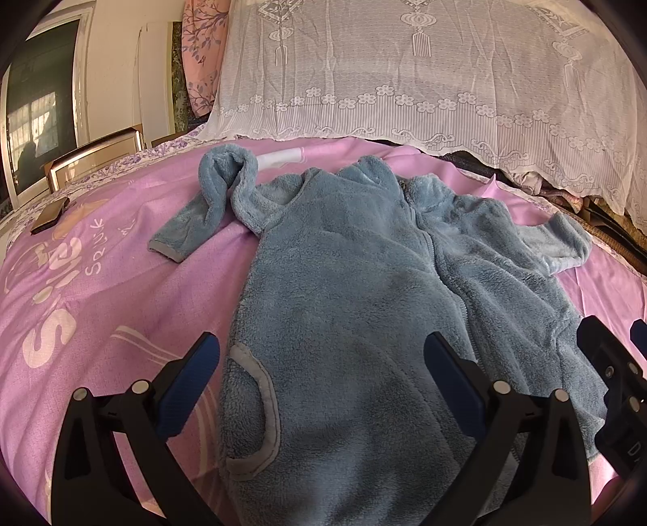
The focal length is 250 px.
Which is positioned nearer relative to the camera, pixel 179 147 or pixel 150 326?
pixel 150 326

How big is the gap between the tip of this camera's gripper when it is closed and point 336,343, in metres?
0.013

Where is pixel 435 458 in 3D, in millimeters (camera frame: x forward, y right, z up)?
(84, 55, -93)

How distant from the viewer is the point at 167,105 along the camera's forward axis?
1073mm

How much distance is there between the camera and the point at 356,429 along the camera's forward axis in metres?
0.100

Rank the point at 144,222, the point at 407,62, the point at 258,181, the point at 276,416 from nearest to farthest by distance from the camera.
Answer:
the point at 276,416 < the point at 144,222 < the point at 258,181 < the point at 407,62

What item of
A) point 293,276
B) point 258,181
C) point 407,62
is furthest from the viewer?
point 407,62

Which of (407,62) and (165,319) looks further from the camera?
(407,62)

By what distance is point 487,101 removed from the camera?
1.434ft

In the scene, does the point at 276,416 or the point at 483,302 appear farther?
the point at 483,302

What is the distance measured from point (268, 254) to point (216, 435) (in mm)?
130

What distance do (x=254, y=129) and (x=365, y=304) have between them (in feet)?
2.577

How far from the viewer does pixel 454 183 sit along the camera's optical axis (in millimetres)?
435

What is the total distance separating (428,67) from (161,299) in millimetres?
752

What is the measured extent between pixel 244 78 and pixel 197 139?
0.285 meters

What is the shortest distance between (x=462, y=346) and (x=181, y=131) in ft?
5.770

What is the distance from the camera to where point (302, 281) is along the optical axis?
6.65 inches

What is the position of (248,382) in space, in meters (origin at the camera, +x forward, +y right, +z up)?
(0.110, -0.036, -0.057)

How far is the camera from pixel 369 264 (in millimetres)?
191

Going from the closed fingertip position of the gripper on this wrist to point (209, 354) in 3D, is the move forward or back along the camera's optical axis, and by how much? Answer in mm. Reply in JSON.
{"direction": "back", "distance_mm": 35}

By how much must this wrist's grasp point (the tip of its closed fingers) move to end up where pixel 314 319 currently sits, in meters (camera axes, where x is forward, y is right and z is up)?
(0.015, -0.004, 0.003)

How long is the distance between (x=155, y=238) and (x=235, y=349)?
19.8 cm

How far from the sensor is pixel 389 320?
15.3 cm

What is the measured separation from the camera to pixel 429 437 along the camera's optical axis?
0.304 feet

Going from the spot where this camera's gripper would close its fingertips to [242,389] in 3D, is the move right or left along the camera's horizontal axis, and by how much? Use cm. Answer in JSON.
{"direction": "left", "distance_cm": 3.8}

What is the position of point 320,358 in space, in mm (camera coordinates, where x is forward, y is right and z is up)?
(126, -1, -49)

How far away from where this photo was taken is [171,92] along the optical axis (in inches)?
40.90
